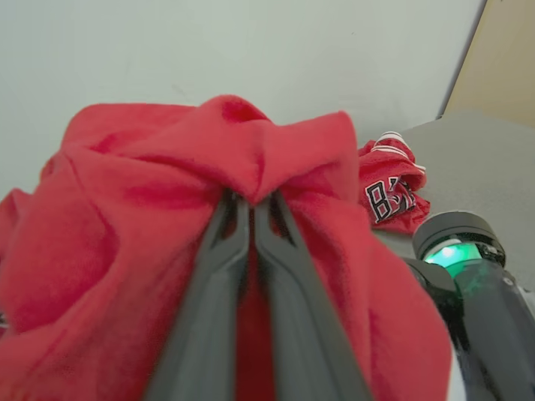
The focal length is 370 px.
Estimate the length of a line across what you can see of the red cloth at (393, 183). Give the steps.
Physical span ≈ 14.7 cm
Endpoints: (393, 132), (394, 231)
Apparent span = sqrt((394 - 393)^2 + (231 - 132)^2) = 99 px
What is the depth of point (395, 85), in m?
1.267
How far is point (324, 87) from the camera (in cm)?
100.8
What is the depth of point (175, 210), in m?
0.094
